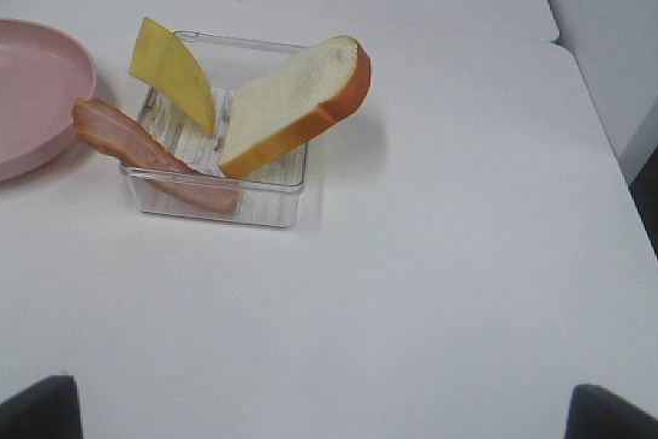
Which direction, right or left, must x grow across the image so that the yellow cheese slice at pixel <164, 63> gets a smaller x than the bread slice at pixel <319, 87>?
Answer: Right
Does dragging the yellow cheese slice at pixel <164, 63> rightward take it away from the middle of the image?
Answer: No
